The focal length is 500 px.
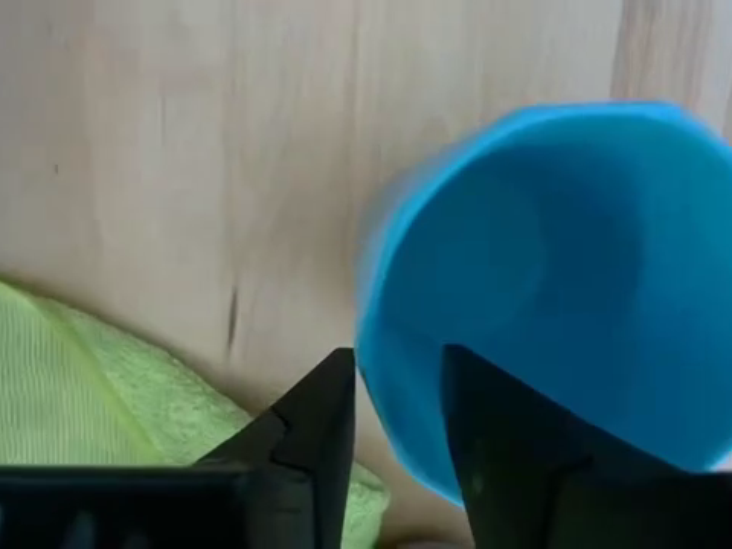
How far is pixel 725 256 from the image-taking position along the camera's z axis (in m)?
0.109

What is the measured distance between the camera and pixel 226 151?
172 millimetres

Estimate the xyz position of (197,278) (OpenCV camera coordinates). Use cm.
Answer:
(-6.3, 0.1, 18.0)

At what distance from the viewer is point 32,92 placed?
16.1 cm

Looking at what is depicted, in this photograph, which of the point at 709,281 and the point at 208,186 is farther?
the point at 208,186

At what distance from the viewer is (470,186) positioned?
163 mm

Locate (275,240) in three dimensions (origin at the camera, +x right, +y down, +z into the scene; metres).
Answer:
(-0.034, -0.013, 0.180)

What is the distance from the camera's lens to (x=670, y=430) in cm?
11.1

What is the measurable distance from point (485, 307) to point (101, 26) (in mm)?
160

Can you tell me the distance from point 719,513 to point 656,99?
190mm

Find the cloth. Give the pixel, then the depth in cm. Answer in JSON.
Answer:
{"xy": [80, 380], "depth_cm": 17.3}

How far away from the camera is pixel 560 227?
6.08 inches

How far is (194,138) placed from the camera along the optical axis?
170mm

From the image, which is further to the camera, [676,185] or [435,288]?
[435,288]

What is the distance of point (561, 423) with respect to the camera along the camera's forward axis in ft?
0.230

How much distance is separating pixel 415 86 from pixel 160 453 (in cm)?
16.0

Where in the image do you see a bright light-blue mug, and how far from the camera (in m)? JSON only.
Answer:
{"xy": [583, 290], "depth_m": 0.149}

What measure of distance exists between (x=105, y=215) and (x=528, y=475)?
0.535ft

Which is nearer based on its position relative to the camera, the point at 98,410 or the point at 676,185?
the point at 676,185
